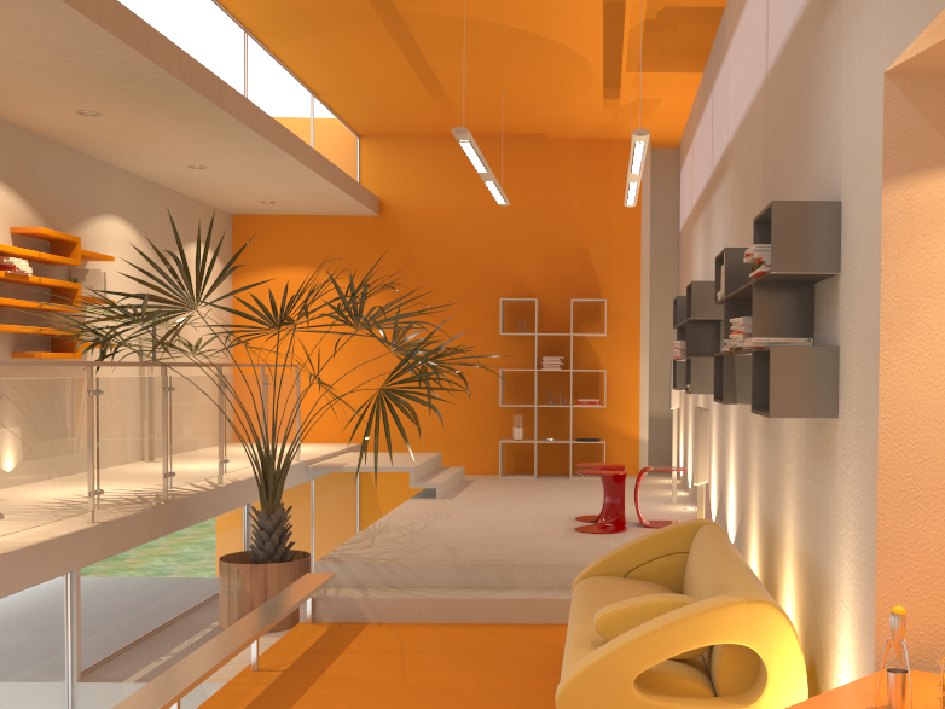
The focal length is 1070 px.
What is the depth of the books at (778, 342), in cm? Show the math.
Edges: (743, 344), (812, 341)
Actual size ≈ 26.8 cm
Size in pixels = √((812 − 743)² + (344 − 341)²) = 69 px
Depth = focal length × actual size / size in pixels = 1070 × 26.8 / 69 = 415.6 cm
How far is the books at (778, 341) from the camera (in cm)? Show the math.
Edges: (744, 342), (813, 340)
Actual size ≈ 26.6 cm
Size in pixels = √((813 − 744)² + (342 − 340)²) = 69 px
Depth = focal length × actual size / size in pixels = 1070 × 26.6 / 69 = 412.5 cm
